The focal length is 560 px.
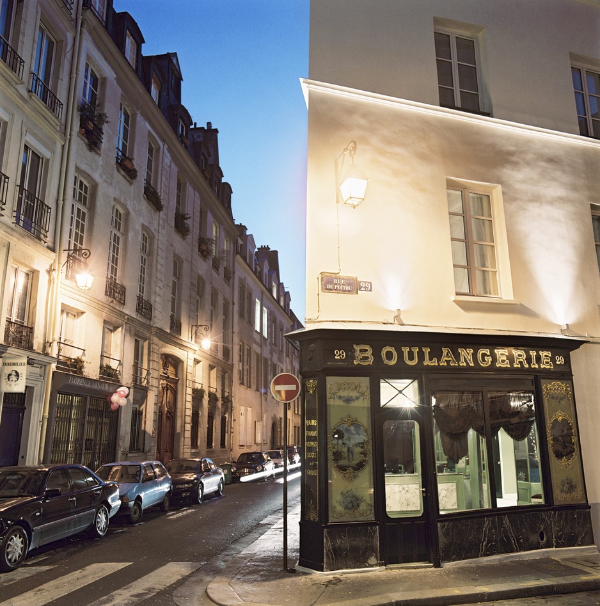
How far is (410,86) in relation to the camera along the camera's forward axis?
10336mm

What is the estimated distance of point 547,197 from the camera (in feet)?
35.1

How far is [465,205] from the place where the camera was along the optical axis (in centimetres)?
1034

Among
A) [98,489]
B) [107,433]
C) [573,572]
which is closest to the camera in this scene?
[573,572]

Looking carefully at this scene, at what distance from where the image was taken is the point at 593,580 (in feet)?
23.9

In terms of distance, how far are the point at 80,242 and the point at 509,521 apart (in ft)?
46.8

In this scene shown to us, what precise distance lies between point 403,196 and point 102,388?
38.6ft

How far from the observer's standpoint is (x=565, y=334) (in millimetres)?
9930

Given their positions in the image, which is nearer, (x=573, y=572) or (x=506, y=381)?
(x=573, y=572)

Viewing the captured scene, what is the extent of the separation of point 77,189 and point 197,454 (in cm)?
1414

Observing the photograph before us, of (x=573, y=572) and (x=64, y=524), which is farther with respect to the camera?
(x=64, y=524)

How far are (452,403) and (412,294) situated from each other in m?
1.87

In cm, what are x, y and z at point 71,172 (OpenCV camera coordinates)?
(-669, -383, 1652)

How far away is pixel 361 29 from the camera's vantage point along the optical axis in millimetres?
10312

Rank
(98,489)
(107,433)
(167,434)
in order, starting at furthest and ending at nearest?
(167,434) > (107,433) > (98,489)

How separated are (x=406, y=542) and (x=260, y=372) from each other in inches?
1261

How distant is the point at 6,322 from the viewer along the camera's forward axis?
1355 cm

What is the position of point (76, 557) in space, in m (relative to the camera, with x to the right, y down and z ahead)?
(-3.62, 4.12, 9.12)

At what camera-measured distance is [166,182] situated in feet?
80.1

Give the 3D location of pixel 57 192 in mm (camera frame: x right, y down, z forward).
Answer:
(-6874, -3134, 15953)

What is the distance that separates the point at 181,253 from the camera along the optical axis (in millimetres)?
25578

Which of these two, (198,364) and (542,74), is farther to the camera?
(198,364)

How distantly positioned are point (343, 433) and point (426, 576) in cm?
217
